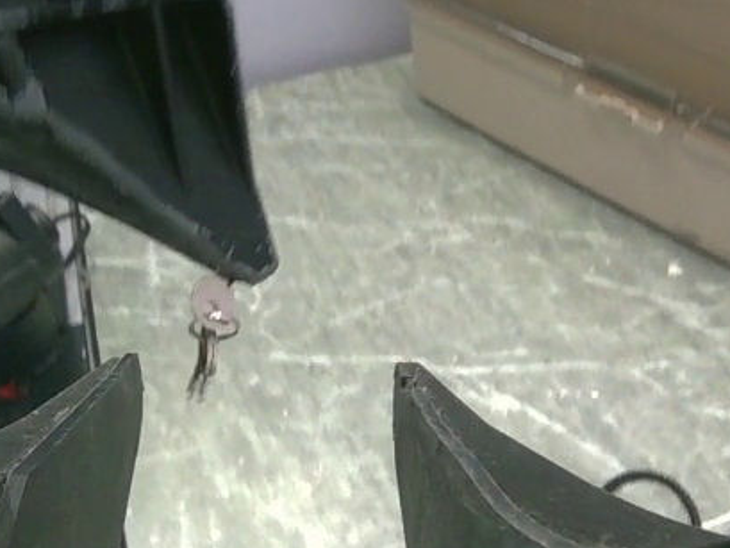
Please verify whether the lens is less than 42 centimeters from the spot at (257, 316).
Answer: no
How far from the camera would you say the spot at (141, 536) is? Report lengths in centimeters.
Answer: 46.7 centimeters
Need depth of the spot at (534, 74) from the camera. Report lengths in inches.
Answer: 23.8 inches
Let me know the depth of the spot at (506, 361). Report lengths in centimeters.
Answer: 55.6 centimeters
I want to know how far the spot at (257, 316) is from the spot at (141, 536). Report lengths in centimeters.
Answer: 17.9 centimeters
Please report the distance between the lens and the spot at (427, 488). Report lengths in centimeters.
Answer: 10.6 centimeters
